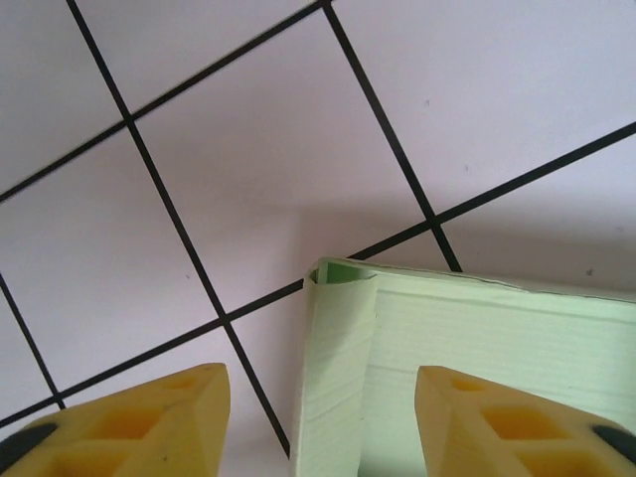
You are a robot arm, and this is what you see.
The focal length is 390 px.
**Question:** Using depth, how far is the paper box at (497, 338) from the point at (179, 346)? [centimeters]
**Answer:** Best guess: 14 cm.

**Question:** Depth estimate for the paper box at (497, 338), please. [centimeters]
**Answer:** I'd say 16 cm.

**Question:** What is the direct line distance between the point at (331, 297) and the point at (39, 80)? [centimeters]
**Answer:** Estimated: 17 cm.

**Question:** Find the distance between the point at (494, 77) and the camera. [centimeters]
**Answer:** Depth: 15 cm.

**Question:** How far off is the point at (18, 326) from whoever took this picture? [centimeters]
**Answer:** I'd say 20 cm.

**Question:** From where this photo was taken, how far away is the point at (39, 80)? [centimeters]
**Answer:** About 18 cm from the camera.

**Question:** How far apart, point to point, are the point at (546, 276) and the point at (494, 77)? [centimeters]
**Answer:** Close to 8 cm.

